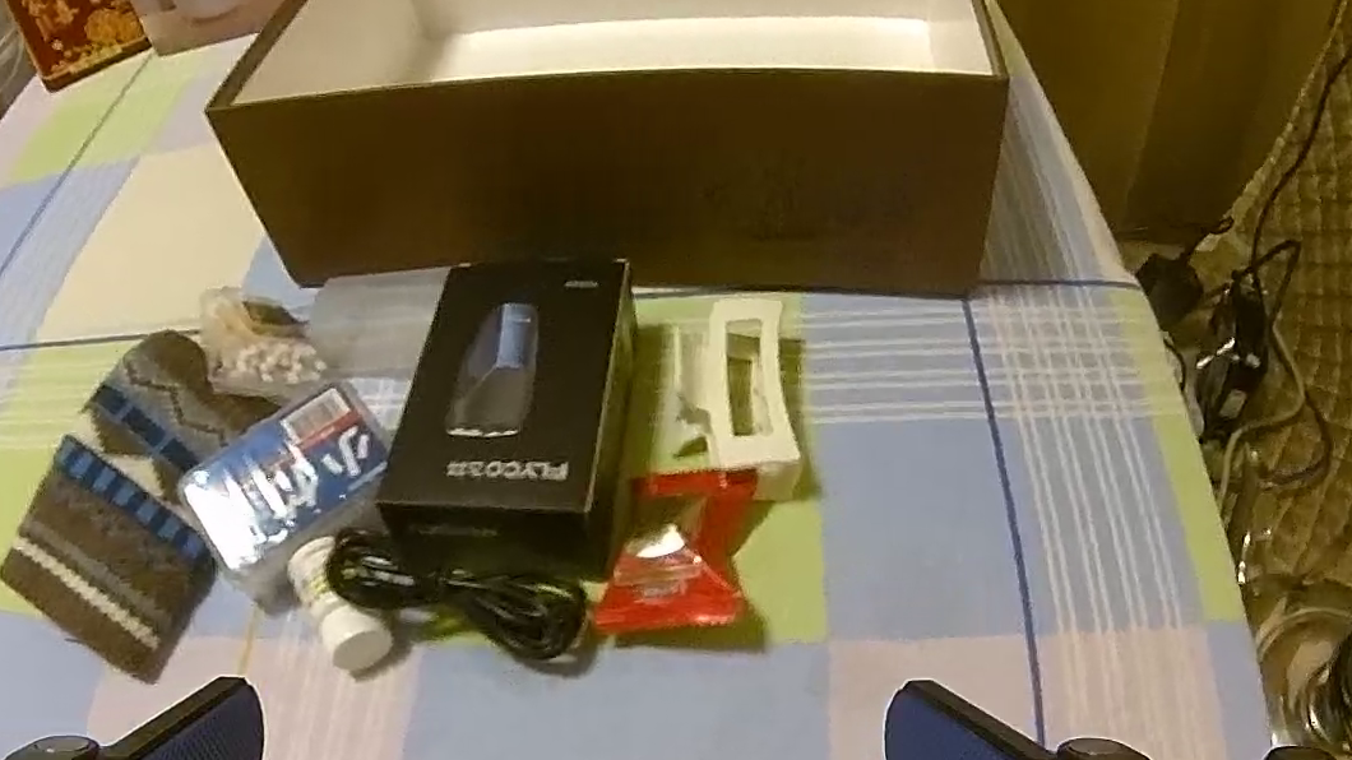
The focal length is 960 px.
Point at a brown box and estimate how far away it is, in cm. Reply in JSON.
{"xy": [679, 103], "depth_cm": 34.5}
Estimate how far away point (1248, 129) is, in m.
0.780
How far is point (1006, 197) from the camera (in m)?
0.433
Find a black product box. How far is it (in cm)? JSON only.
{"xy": [501, 477], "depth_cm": 33.7}
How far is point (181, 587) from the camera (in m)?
0.371
